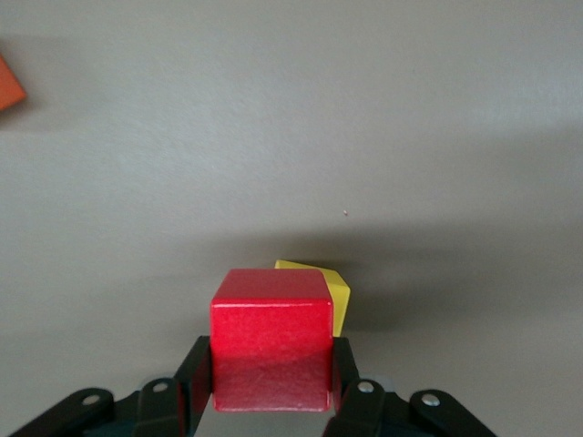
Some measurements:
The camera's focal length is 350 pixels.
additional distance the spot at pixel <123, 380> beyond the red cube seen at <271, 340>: 5.0 inches.
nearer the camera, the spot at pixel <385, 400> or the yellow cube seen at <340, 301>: The spot at pixel <385, 400>.
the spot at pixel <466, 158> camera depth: 10.5 inches.
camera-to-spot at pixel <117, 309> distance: 10.4 inches.
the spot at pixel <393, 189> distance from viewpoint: 10.5 inches.
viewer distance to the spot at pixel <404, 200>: 10.6 inches.
